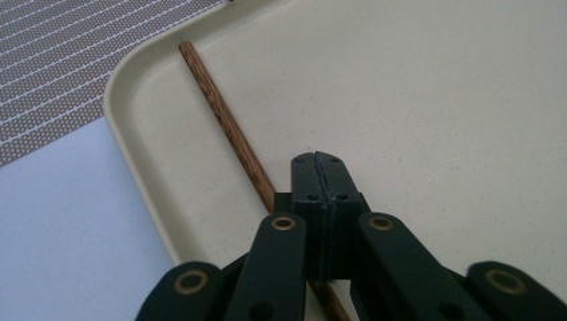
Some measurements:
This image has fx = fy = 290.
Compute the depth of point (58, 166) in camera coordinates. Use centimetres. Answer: 13.0
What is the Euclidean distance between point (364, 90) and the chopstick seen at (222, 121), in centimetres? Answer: 6.7
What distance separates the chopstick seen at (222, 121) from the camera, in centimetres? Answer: 13.0
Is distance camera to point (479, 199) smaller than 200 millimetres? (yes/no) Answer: yes
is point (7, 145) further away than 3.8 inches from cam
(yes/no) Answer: yes
